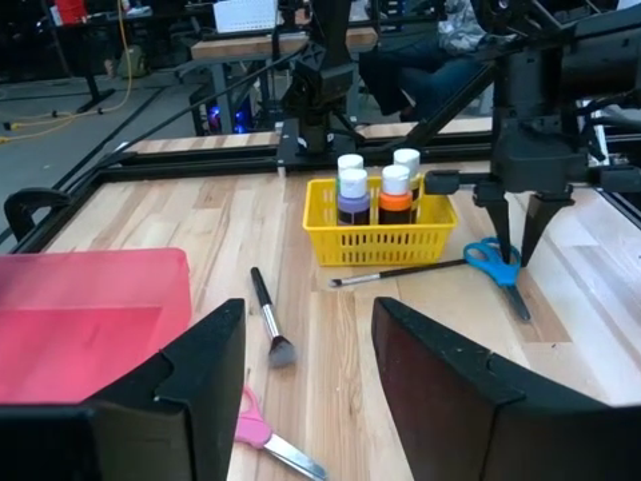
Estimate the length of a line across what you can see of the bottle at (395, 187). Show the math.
True size ≈ 6.0 cm
Edges: (395, 165), (395, 223)
Apparent size = 223 − 165 = 58 px
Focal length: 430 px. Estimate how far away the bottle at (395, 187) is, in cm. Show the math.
Distance = focal length × true size / apparent size = 430 × 6.0 / 58 = 44.5 cm
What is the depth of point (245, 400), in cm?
34.5
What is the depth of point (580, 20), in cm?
34.8
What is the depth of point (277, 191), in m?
0.647
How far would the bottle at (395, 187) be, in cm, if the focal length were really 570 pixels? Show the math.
Distance = focal length × true size / apparent size = 570 × 6.0 / 58 = 59.0 cm
